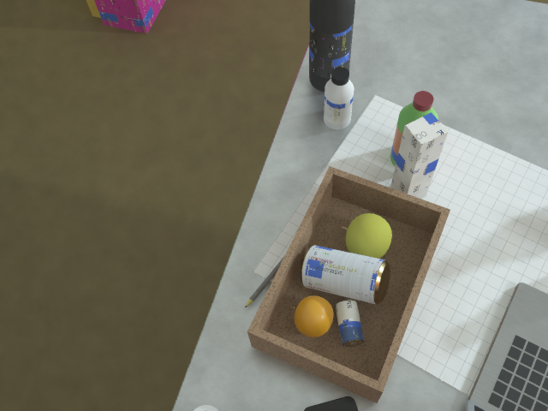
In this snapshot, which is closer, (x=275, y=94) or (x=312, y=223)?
(x=312, y=223)

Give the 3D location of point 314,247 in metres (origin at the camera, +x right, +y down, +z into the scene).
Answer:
(0.062, 0.064, 0.904)

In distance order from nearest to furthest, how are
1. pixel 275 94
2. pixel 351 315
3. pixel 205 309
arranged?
1. pixel 351 315
2. pixel 205 309
3. pixel 275 94

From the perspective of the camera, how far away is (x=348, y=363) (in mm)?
875

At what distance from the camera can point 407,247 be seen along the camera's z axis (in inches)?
37.86

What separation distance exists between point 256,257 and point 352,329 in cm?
20.2

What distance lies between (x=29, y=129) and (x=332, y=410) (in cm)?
145.3

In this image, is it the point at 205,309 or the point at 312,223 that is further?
the point at 205,309

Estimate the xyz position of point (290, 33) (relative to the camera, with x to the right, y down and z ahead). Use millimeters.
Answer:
(57, -587, 2032)

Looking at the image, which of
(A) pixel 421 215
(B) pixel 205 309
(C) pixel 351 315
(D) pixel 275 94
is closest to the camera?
(C) pixel 351 315

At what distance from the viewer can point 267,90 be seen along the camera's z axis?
6.285 ft

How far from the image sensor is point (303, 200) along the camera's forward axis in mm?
1017

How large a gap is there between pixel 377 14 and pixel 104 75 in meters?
1.087

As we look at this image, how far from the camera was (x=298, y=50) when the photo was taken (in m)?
1.992

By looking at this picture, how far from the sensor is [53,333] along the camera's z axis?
1552 millimetres

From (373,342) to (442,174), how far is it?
32.6 centimetres

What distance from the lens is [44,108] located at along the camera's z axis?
1926mm

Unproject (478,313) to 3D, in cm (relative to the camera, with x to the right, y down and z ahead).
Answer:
(31.1, 16.5, 90.5)

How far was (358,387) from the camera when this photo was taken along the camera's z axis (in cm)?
81.8

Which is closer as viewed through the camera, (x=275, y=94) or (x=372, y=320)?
(x=372, y=320)

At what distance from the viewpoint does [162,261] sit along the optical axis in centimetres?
163.7

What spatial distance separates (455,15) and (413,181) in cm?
47.4

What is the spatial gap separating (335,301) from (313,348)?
81 mm
